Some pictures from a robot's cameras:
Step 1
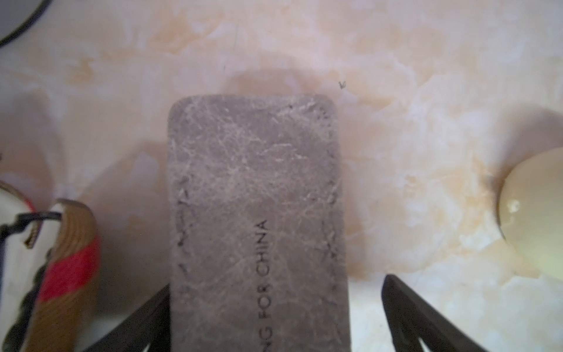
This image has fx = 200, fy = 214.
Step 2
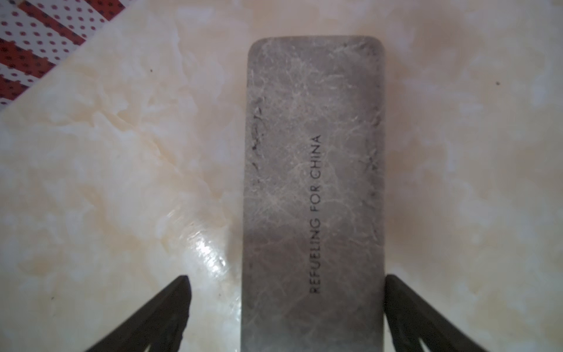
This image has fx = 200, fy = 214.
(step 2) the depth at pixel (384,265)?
3.5 inches.
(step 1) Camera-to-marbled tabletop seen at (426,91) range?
4.6 inches.
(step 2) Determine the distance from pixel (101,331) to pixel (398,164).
8.4 inches.
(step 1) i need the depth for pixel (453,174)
4.6 inches.
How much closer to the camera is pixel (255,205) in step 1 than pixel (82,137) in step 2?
2.2 inches.
